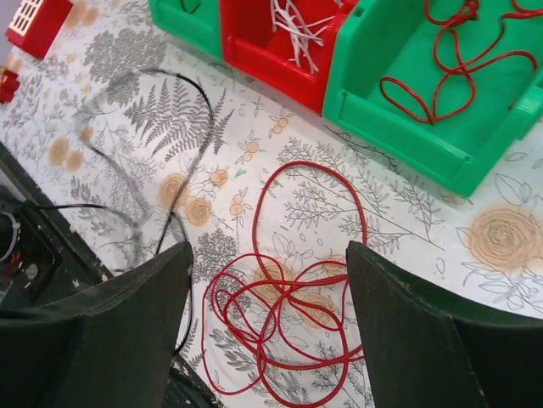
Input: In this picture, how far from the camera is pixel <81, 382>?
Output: It's roughly 65 mm from the lens.
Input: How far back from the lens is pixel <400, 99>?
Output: Its depth is about 264 mm.
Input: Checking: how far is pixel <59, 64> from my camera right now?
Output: That's 483 mm.
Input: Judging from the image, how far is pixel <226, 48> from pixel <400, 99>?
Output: Close to 158 mm.
